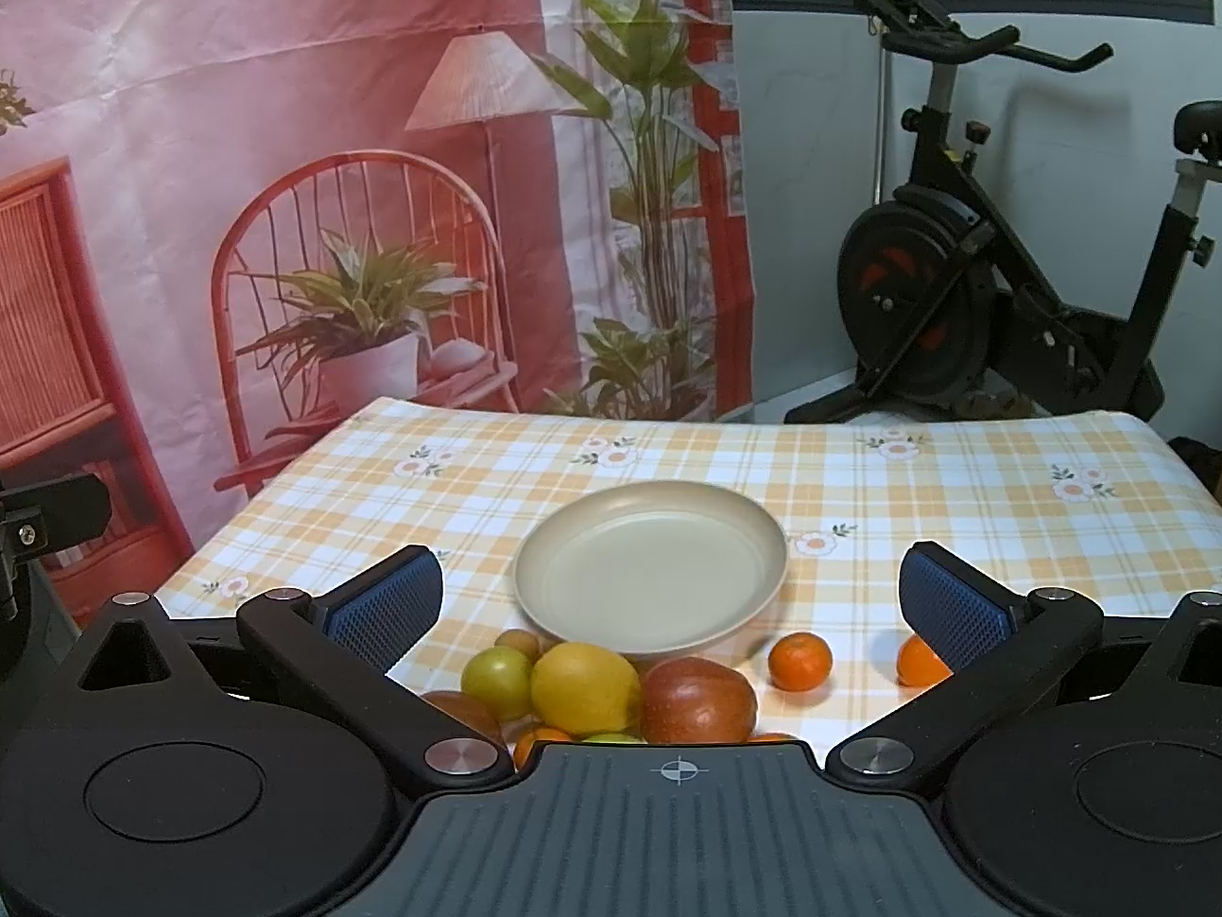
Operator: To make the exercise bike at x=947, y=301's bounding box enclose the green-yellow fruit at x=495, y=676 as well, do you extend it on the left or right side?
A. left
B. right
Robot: A
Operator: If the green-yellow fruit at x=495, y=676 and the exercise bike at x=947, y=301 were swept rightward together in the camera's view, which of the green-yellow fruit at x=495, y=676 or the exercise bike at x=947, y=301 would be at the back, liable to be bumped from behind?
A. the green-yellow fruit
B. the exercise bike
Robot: A
